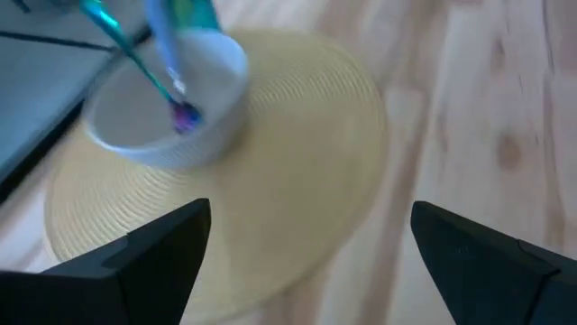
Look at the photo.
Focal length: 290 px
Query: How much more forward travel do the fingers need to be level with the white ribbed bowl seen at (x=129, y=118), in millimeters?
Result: 199 millimeters
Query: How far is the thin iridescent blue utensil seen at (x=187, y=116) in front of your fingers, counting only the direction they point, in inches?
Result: 8.4 inches
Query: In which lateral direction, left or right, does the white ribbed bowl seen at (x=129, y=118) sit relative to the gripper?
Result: left
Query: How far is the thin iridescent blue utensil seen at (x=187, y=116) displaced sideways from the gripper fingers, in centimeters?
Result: left by 12.2 centimeters
